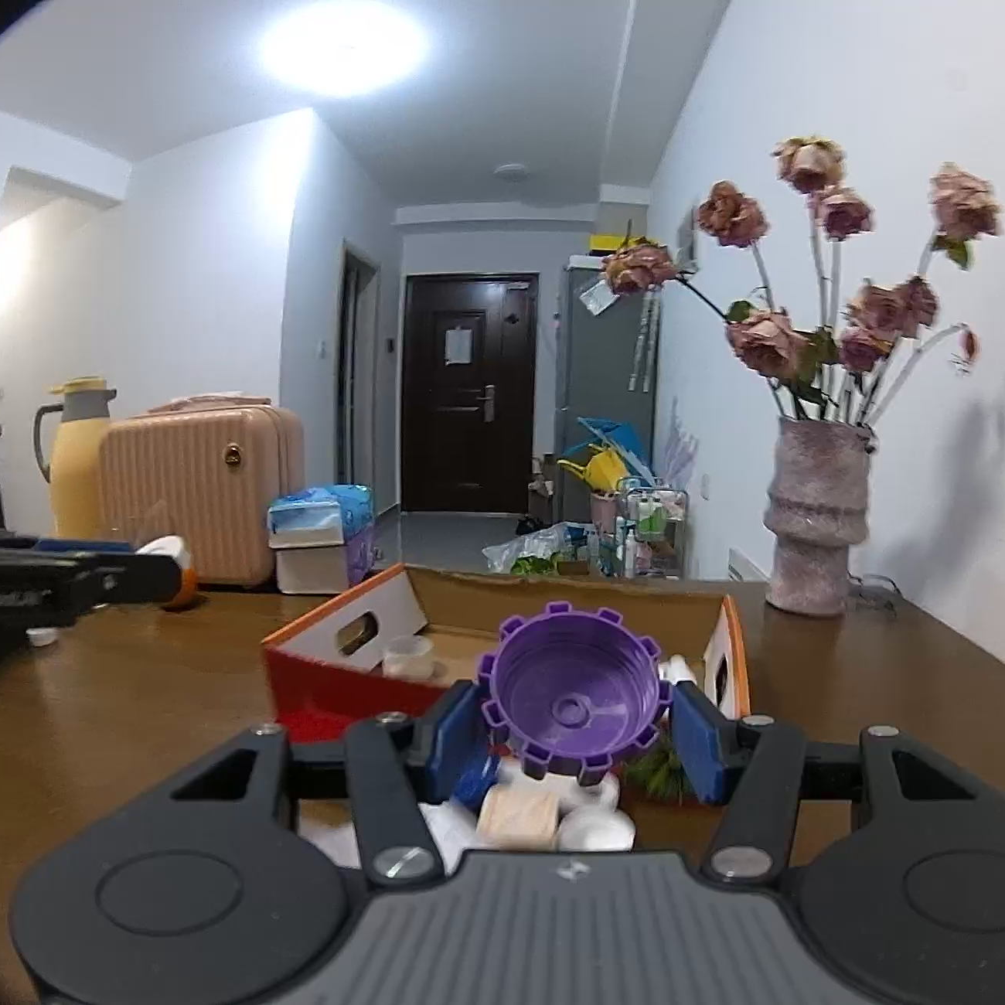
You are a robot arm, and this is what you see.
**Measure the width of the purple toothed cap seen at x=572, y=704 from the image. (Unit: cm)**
4.5 cm or so.

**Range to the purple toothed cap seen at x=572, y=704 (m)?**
It's roughly 0.149 m from the lens.

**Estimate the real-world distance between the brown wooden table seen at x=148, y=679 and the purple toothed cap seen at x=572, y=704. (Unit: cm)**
approx 48.2 cm

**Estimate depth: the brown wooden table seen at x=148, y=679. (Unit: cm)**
41.4 cm.

